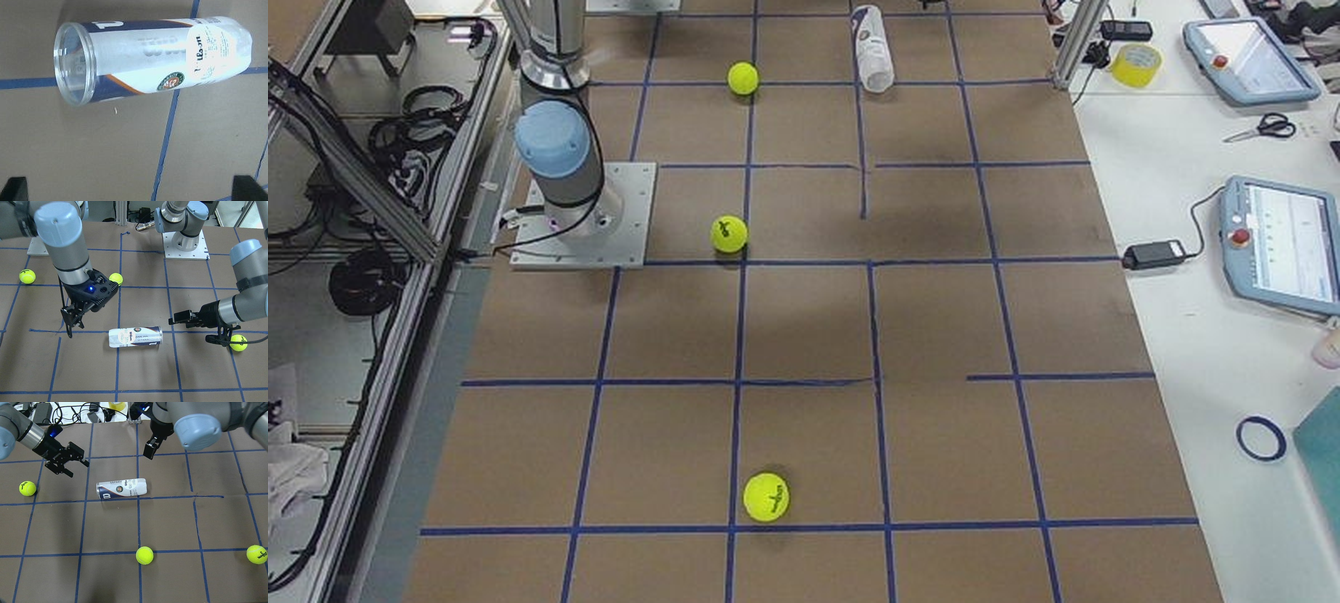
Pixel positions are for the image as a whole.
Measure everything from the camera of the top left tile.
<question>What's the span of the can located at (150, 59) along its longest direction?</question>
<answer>219 mm</answer>
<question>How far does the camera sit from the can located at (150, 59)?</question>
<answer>310 mm</answer>
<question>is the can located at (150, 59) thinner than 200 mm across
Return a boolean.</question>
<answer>True</answer>
